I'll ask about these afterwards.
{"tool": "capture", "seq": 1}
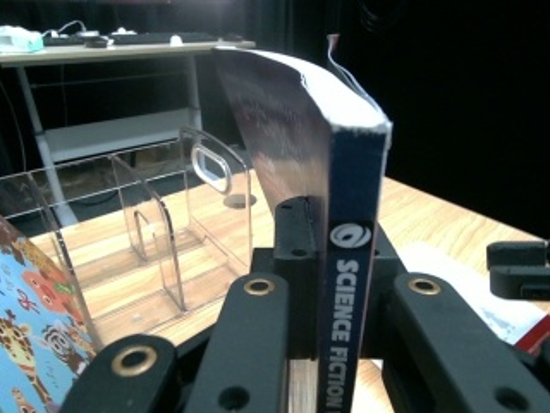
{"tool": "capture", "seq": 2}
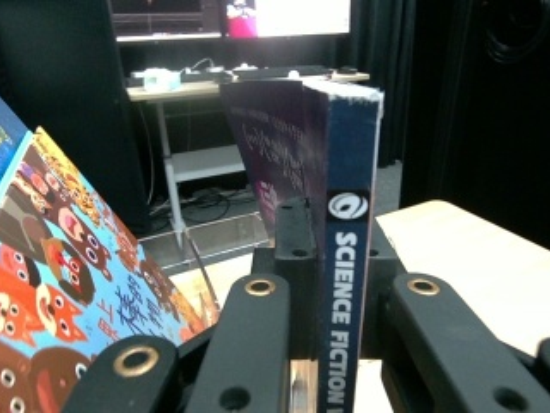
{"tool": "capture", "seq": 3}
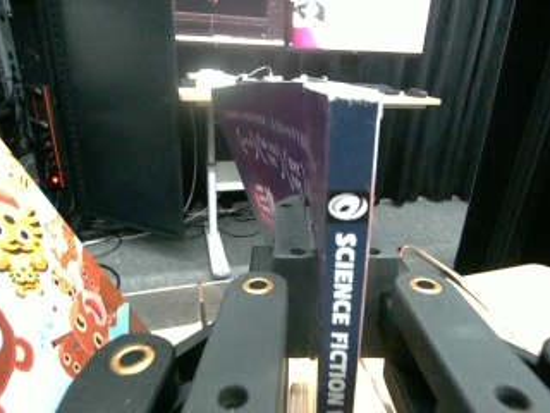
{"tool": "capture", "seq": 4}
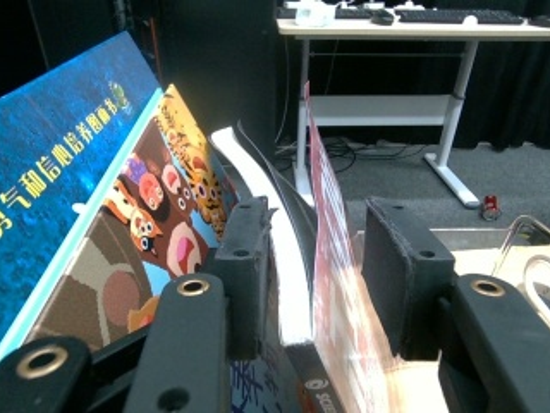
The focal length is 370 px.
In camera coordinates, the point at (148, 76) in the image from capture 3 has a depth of 1361 millimetres.
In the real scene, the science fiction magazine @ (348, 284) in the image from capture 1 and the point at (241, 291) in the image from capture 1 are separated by 20 millimetres, point to point.
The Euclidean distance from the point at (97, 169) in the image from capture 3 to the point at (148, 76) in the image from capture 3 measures 547 millimetres.
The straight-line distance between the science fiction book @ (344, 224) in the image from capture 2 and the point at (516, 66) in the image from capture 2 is 1637 millimetres.
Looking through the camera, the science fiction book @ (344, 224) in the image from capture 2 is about 62 millimetres away.
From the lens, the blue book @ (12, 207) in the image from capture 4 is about 102 millimetres away.
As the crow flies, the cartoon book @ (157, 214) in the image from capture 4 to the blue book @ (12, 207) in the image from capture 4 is 55 millimetres.
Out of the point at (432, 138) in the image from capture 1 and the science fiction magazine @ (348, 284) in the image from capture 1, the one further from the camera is the point at (432, 138) in the image from capture 1.
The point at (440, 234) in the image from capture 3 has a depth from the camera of 2036 millimetres.
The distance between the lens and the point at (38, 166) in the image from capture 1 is 1786 millimetres.
